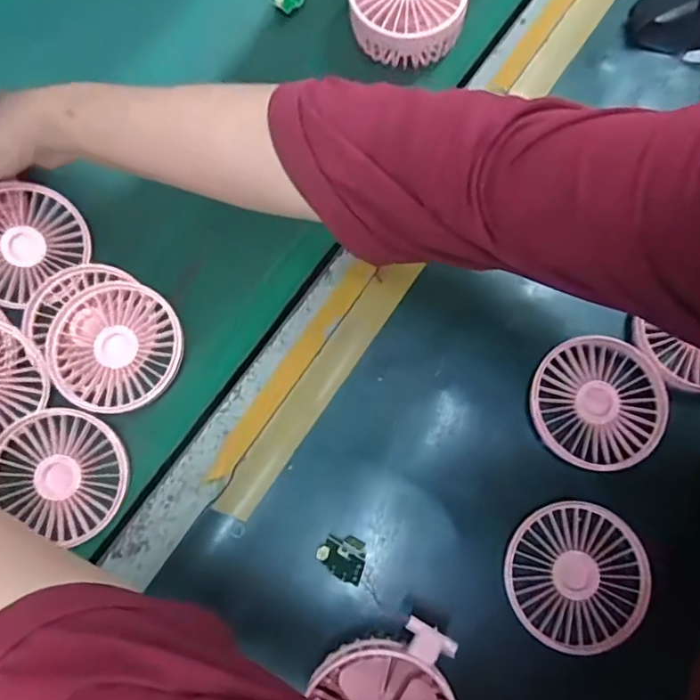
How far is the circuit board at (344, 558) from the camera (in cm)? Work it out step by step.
Edges: (351, 536), (351, 585)
True size: about 3.1 cm
Size in the image = 585 - 536 = 49 px
Focal length: about 560 px
Distance from the camera = focal length * true size / size in the image = 560 * 3.1 / 49 = 35.4 cm
